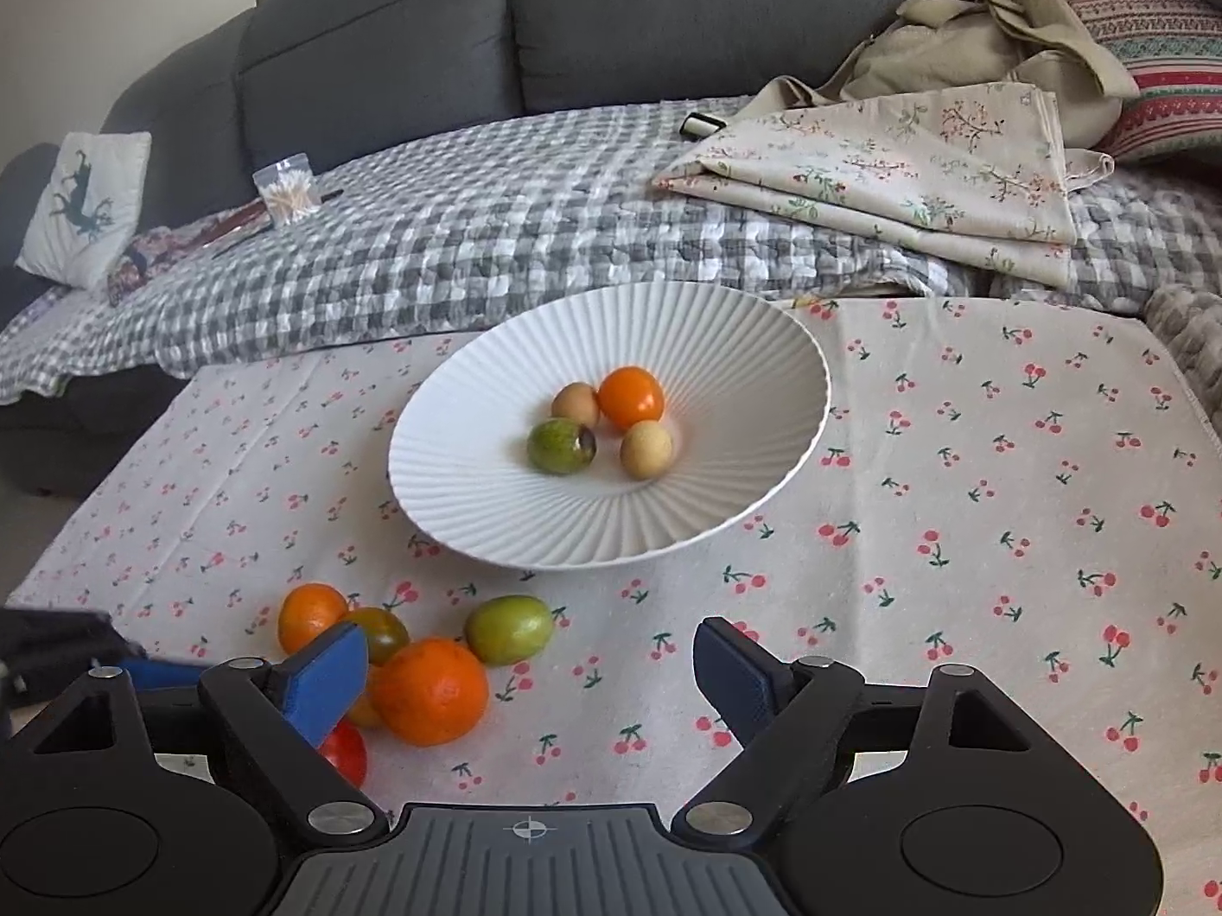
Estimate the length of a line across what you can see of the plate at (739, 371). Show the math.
Physical span ≈ 20.7 cm
Edge pixels: (395, 498), (822, 356)
Span in the image = √((822 - 395)² + (498 - 356)²) = 450 px
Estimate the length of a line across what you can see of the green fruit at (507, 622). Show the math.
Physical span ≈ 2.6 cm
Edge pixels: (499, 597), (520, 660)
Span in the image = √((520 - 499)² + (660 - 597)²) = 66 px
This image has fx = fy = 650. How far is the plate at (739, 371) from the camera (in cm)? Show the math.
Distance from the camera = focal length · physical span / span in the image = 650 · 20.7 / 450 = 29.9 cm
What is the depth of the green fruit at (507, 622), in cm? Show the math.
Distance from the camera = focal length · physical span / span in the image = 650 · 2.6 / 66 = 25.6 cm
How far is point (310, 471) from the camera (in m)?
0.402
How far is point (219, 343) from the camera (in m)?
0.584
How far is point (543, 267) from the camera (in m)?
0.445
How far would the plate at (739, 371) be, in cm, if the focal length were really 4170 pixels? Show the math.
Distance from the camera = focal length · physical span / span in the image = 4170 · 20.7 / 450 = 191.8 cm
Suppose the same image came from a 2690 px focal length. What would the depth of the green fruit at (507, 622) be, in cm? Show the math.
Distance from the camera = focal length · physical span / span in the image = 2690 · 2.6 / 66 = 106.0 cm
